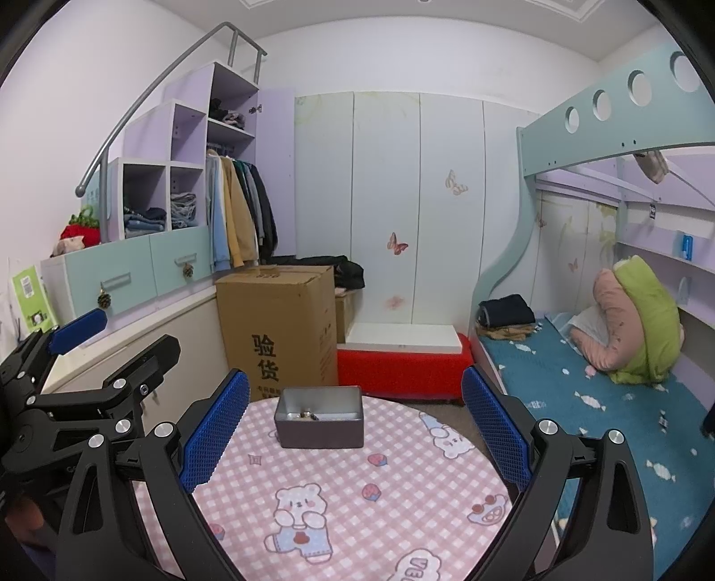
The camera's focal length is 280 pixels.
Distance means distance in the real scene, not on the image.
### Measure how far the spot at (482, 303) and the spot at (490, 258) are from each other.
Around 29.0 cm

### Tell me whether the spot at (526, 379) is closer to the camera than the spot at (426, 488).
No

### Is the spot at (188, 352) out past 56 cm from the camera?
Yes

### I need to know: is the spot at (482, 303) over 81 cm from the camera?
Yes

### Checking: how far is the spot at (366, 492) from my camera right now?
Around 32.9 cm

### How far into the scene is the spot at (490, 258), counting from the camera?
Around 153.5 cm

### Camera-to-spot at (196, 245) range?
Around 107.9 cm

